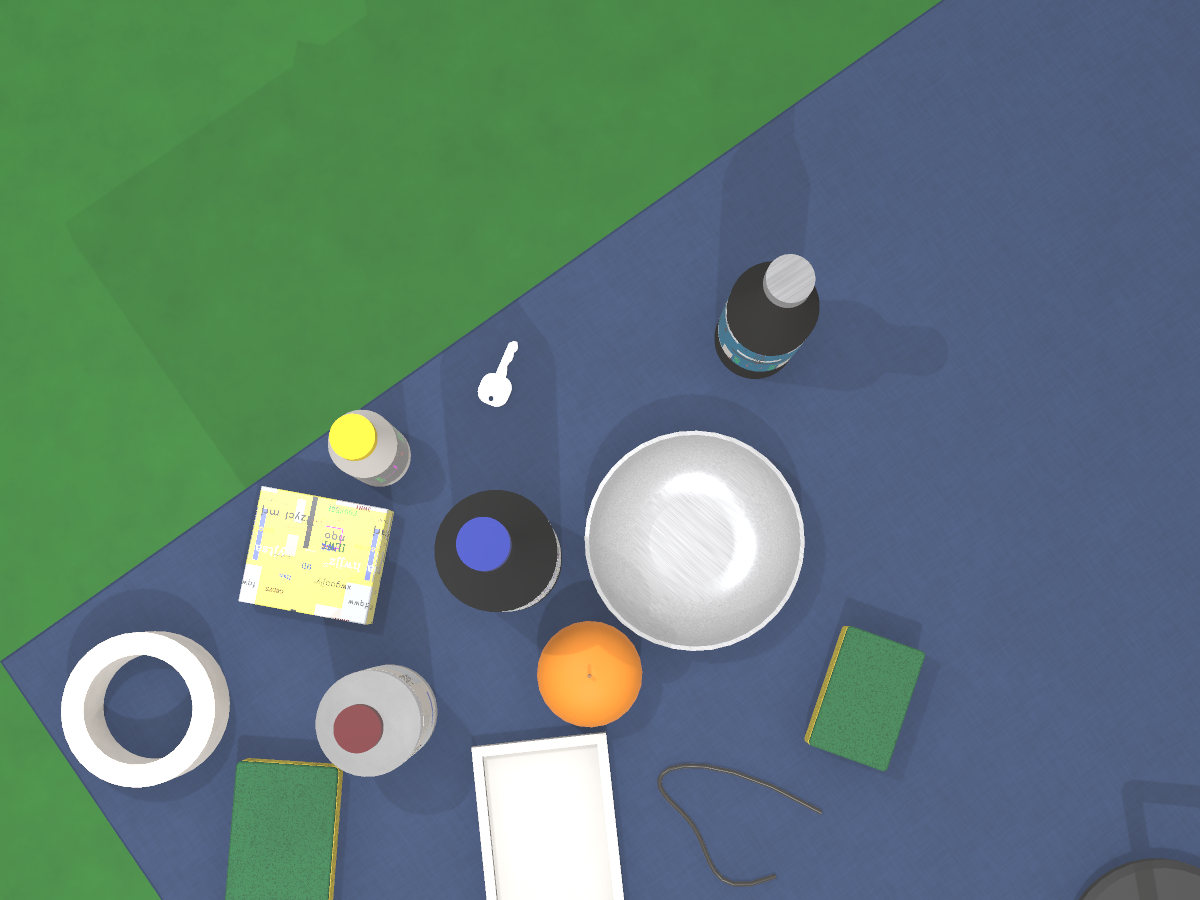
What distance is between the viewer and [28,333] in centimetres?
211.5

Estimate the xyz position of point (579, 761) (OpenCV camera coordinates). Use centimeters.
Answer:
(-1.5, 22.5, 121.7)

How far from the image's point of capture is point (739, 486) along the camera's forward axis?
1228 mm

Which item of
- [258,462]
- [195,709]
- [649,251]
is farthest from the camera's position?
[258,462]

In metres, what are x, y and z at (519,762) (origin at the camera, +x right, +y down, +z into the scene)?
(-0.058, 0.226, 1.217)

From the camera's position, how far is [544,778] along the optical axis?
3.988 feet

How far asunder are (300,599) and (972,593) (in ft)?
1.593

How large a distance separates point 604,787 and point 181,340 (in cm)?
111.8

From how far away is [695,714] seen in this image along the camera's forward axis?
122.3 cm

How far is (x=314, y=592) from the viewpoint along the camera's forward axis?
3.905ft

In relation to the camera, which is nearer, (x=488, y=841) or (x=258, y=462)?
(x=488, y=841)

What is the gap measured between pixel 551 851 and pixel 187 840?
26.2 centimetres

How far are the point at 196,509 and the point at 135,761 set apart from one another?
0.932 m

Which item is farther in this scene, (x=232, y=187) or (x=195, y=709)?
(x=232, y=187)

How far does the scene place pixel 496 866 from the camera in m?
1.210

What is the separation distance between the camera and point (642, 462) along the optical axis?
3.988ft

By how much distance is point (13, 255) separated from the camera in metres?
2.124

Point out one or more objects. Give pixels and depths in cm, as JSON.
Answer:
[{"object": "sponge", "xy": [864, 697], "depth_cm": 119.2}]
